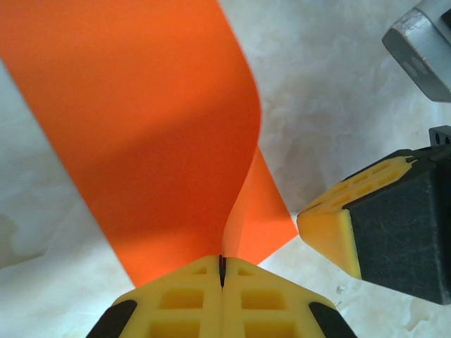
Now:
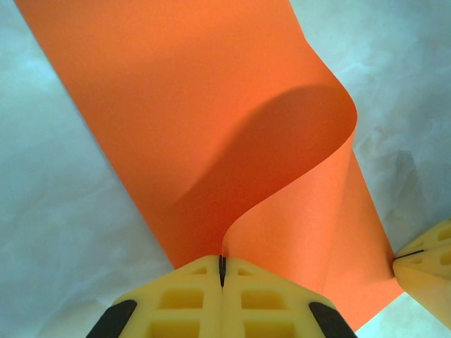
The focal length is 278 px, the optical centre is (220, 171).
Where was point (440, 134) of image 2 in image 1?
[320, 111]
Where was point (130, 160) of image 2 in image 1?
[46, 99]
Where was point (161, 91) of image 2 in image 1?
[77, 45]
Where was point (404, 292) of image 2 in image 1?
[294, 238]
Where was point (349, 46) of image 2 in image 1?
[243, 33]
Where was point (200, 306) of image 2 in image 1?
on the gripper
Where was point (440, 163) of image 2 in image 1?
[321, 134]
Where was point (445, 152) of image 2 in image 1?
[324, 126]
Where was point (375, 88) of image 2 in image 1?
[264, 68]
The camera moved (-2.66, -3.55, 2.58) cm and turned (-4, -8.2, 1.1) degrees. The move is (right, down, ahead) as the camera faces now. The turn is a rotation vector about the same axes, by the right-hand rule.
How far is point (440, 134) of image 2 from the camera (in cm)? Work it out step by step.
Same point in image 1: (320, 111)
Lens distortion: small
Corrected for the turn = (320, 111) rotated by (4, 8.2, -1.1) degrees = (369, 83)
Parallax in x = 369 − 440 = -71 px
Pixels from centre = 369 − 220 = 149 px
Depth = (focal length × move right − pixels from centre × move ahead) / parallax = (278 × (-2.66) − 149 × 2.58) / (-71) = (-739.48 − 384.42) / (-71) = -1123.9 / (-71) = 15.8 cm
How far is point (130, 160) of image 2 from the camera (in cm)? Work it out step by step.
Same point in image 1: (46, 99)
Lens distortion: small
Corrected for the turn = (46, 99) rotated by (4, 8.2, -1.1) degrees = (93, 87)
Parallax in y = 87 − 160 = -73 px
Pixels from centre = 87 − 171 = -84 px
Depth = (focal length × move down − pixels from centre × move ahead) / parallax = (278 × (-3.55) − (-84) × 2.58) / (-73) = (-986.9 − (-216.72)) / (-73) = -770.18 / (-73) = 10.6 cm
